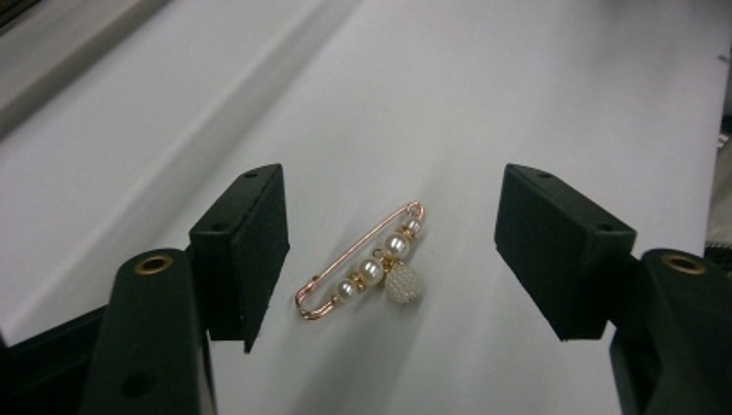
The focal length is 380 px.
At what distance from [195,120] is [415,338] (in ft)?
0.388

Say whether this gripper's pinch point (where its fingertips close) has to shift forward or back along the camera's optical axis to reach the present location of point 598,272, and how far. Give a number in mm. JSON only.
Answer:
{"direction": "back", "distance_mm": 38}

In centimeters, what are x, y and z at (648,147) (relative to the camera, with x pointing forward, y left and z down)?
(16.9, -12.8, -2.7)

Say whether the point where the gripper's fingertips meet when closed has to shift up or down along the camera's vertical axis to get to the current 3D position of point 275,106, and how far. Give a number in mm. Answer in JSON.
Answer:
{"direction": "up", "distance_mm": 44}

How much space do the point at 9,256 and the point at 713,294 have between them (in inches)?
7.27

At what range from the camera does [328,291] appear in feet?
0.419

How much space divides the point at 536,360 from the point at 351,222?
79mm

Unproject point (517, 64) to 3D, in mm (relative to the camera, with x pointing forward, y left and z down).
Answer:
(181, -73, -69)

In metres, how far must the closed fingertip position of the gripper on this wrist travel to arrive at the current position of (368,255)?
0.029

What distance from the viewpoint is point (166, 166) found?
141 mm

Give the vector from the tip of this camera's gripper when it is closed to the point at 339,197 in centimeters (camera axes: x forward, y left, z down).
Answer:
(3.1, 2.0, -0.6)

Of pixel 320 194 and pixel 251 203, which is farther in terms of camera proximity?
pixel 320 194

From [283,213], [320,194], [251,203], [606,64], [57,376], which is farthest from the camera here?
[606,64]

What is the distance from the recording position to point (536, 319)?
0.433 feet

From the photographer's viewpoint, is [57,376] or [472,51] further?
[472,51]

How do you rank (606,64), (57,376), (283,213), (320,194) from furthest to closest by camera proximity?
(606,64) → (320,194) → (283,213) → (57,376)

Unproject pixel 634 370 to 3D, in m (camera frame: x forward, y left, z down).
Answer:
(0.067, -0.048, 0.029)

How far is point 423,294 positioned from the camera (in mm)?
131

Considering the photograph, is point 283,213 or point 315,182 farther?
point 315,182

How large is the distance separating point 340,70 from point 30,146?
0.124m

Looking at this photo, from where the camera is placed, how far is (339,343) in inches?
4.80

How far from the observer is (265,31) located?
17.3 centimetres

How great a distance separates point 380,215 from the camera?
0.466 ft

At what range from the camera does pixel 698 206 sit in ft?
0.521

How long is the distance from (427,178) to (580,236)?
0.081 metres

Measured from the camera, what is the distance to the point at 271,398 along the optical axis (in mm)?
114

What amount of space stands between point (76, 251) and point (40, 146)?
47mm
